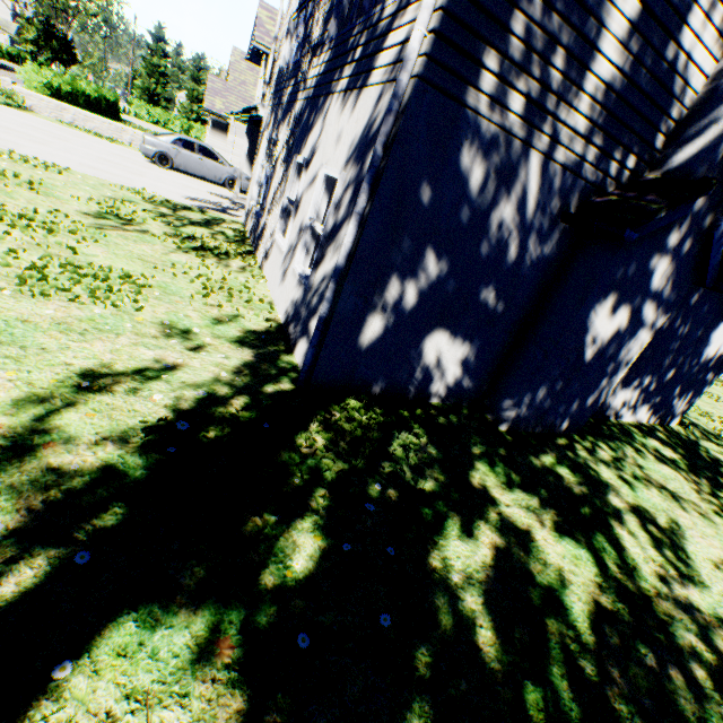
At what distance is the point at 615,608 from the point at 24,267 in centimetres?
794

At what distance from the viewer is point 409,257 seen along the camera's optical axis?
424 cm

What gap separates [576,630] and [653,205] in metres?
4.51

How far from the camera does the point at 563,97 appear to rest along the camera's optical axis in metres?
3.87

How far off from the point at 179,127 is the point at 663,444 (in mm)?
55820

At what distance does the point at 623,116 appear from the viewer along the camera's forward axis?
424 centimetres

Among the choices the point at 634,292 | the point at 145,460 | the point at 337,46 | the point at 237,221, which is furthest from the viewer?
the point at 237,221

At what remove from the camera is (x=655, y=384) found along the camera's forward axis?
7.98 m

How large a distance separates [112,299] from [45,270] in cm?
111

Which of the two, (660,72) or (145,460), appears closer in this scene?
(145,460)

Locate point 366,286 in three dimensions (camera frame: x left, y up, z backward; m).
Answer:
(-0.06, 0.88, -4.25)

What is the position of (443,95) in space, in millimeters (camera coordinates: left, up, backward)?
(-783, 2544, -3457)

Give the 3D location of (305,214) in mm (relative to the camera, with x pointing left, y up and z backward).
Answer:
(912, 2404, -5895)

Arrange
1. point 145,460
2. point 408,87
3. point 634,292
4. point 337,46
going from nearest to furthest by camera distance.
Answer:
point 145,460
point 408,87
point 634,292
point 337,46

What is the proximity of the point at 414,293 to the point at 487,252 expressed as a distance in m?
1.08

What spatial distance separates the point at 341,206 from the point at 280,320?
2.52 meters

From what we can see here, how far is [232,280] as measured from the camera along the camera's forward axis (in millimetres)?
7246

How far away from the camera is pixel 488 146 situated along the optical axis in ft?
12.7

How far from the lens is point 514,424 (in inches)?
227

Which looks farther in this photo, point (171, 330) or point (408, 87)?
point (171, 330)

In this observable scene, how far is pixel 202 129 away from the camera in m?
45.4

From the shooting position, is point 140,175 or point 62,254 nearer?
point 62,254

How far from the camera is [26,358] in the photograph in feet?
11.4
